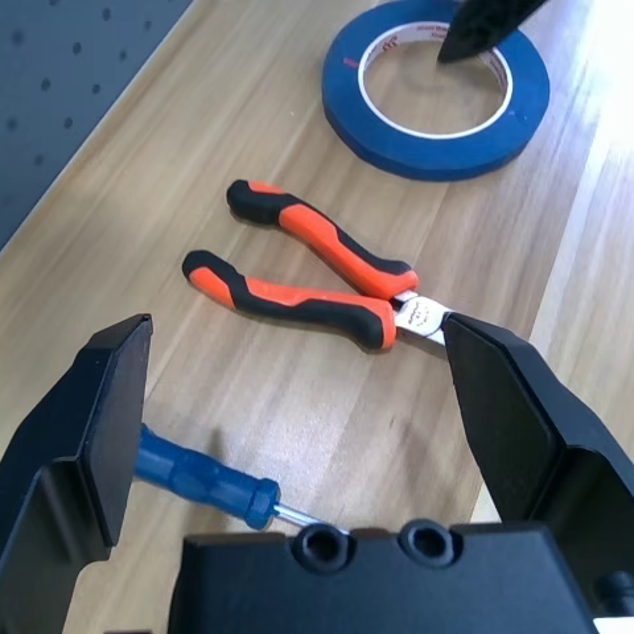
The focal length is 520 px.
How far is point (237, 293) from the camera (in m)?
0.231
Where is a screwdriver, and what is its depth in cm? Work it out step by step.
Pixel: (173, 468)
Edge pixels: (218, 509), (234, 470)
Size in the image = sqrt((234 - 218)^2 + (509 - 470)^2) = 42 px
Physical size: about 1.5 cm
Depth = focal length * physical size / size in the image = 520 * 1.5 / 42 = 18.6 cm
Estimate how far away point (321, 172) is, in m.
0.264
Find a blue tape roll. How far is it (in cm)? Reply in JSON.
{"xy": [399, 151], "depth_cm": 25.6}
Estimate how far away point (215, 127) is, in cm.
27.7
